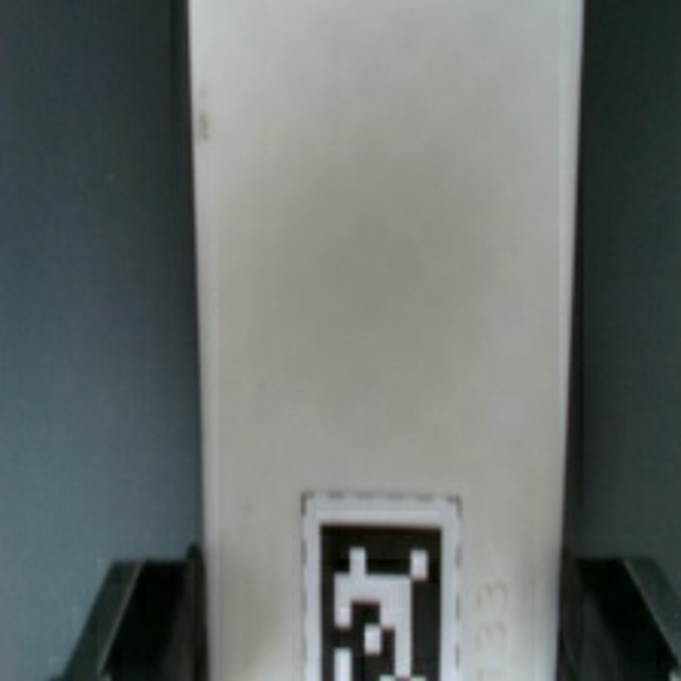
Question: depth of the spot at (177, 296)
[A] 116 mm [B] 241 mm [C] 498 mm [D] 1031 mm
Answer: A

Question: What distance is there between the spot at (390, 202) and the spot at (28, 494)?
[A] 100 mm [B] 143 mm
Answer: A

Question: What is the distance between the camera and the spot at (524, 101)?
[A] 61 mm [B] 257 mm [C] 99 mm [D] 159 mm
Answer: C

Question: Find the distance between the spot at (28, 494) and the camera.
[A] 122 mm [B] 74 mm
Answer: A

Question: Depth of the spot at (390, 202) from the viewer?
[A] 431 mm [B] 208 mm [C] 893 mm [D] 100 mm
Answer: D

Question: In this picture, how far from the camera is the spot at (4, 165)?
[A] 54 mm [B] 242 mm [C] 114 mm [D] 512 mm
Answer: C

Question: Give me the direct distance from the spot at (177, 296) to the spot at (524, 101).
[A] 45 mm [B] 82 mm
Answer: B

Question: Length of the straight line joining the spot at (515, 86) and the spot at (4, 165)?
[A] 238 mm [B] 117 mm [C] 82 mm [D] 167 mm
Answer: B

